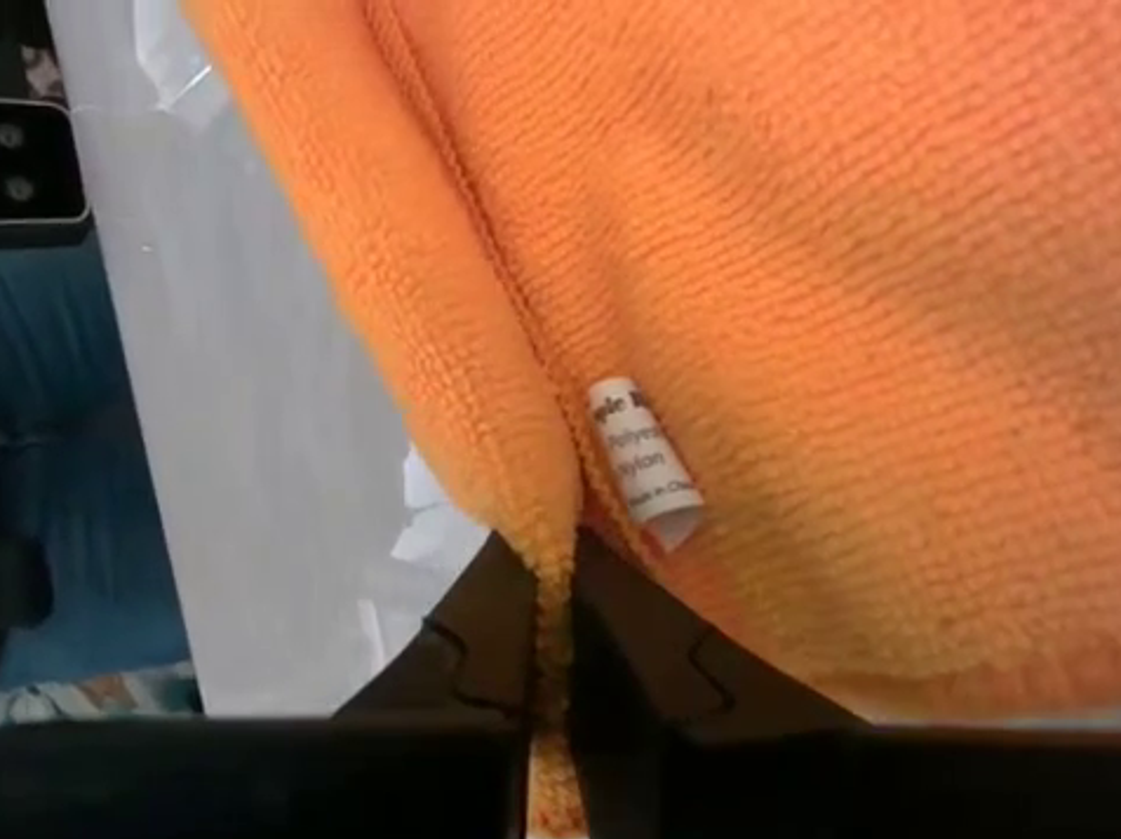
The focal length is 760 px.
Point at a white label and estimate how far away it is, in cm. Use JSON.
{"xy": [661, 497], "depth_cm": 10.3}
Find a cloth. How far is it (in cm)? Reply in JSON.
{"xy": [118, 607], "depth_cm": 83.2}
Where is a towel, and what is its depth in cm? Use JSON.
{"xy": [844, 215], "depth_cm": 8.6}
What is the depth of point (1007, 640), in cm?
8.1
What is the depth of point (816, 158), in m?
0.086
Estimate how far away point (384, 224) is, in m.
0.110
